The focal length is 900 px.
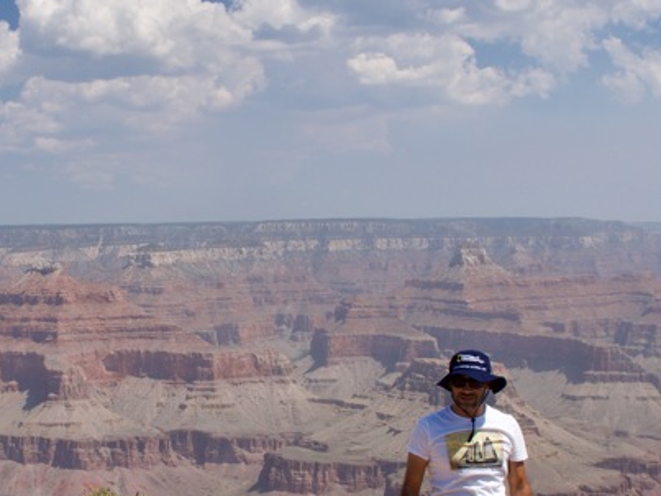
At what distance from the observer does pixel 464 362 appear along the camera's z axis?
23.5 ft

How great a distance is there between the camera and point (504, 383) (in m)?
6.65

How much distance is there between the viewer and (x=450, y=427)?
7.16m

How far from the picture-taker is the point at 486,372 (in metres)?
7.15

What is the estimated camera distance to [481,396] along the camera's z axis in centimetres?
703
